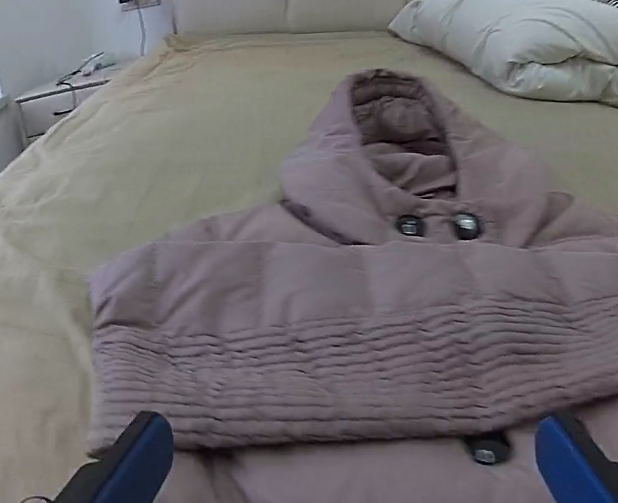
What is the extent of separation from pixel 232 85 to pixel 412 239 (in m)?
0.696

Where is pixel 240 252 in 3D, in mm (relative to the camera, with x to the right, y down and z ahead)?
(-44, 1, 288)

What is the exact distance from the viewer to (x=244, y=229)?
0.341m

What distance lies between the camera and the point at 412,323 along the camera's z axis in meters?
0.239

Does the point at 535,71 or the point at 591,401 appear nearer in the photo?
the point at 591,401

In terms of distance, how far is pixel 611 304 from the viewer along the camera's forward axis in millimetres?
254

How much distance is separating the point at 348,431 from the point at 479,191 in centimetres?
25.4

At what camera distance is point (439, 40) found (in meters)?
1.127

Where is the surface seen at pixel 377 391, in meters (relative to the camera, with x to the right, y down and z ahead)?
(0.033, 0.068, 0.210)

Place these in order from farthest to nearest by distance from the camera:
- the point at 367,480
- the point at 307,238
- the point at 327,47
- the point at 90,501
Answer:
the point at 327,47 > the point at 307,238 > the point at 367,480 > the point at 90,501

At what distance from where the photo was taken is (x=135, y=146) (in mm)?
595

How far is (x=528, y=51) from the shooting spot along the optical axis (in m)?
0.764

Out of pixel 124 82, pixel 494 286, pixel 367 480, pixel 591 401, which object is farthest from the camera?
pixel 124 82

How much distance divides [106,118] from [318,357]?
0.697 metres

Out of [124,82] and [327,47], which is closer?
[124,82]

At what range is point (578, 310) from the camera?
24.8 cm

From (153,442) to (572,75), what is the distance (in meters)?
0.983

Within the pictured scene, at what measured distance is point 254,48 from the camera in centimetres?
126.0

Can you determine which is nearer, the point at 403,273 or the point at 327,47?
the point at 403,273

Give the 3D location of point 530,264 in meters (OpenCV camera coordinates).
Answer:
(0.146, 0.007, 0.274)

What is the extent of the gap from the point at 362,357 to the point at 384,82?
0.390 m

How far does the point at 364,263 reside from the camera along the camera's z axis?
28.2cm

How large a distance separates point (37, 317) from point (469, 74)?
41.15 inches
